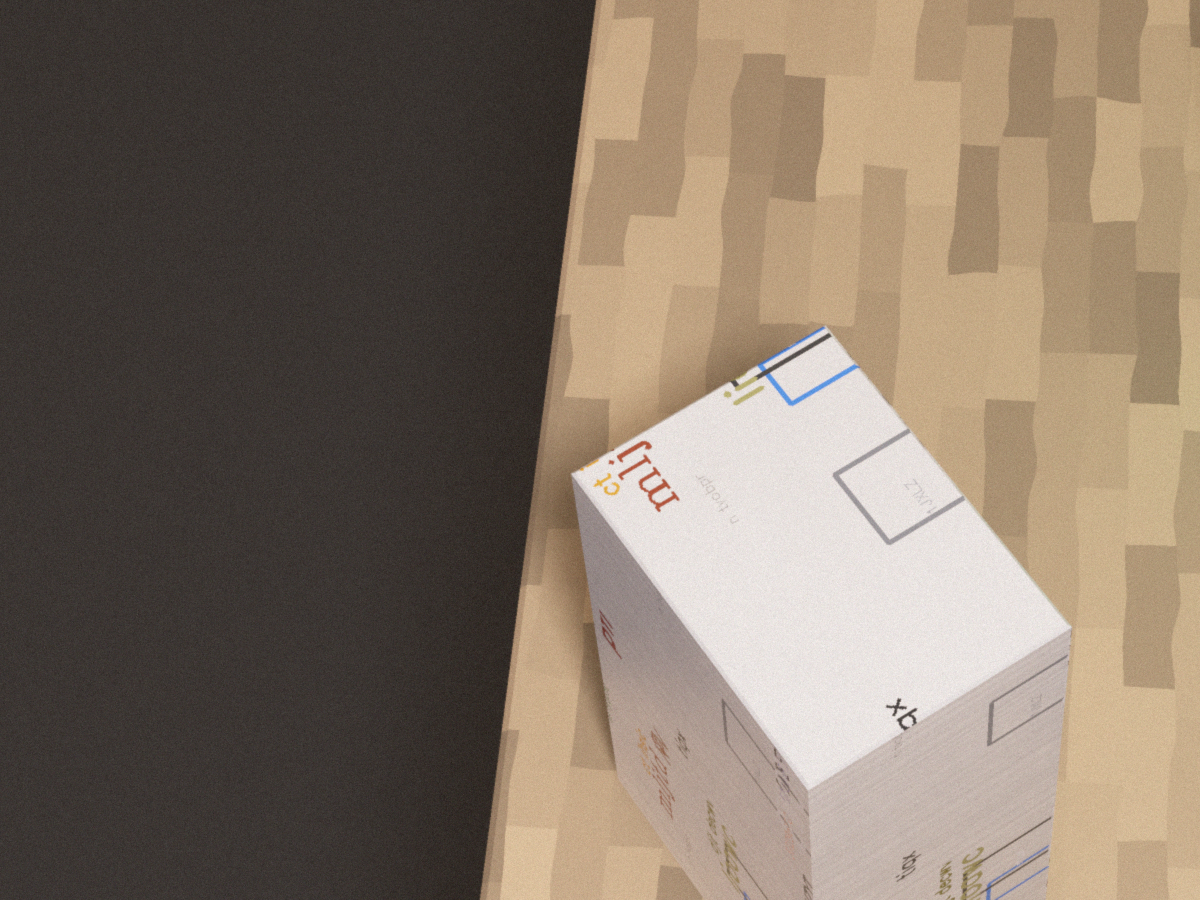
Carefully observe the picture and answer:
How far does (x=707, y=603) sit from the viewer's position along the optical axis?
0.77 metres

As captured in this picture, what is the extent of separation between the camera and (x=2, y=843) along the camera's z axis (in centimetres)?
168.1

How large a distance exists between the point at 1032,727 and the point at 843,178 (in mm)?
269

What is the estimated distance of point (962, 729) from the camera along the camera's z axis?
769mm

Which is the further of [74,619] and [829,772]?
[74,619]

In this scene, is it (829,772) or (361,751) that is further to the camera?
(361,751)

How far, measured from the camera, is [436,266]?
1.83 meters

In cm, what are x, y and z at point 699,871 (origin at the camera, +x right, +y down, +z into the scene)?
(2.5, 10.7, 89.3)

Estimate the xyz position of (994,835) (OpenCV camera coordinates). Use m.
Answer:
(0.093, 0.091, 0.831)

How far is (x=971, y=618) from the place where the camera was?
762mm

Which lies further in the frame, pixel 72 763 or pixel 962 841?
pixel 72 763

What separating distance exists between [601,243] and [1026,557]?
0.517 feet

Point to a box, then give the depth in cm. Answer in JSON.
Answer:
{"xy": [821, 649], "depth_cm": 76.1}

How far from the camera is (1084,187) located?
3.318ft

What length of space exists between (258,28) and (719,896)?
1110 millimetres

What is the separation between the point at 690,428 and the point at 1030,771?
114 mm

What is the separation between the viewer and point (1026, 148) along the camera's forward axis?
1020mm

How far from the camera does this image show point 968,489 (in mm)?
964
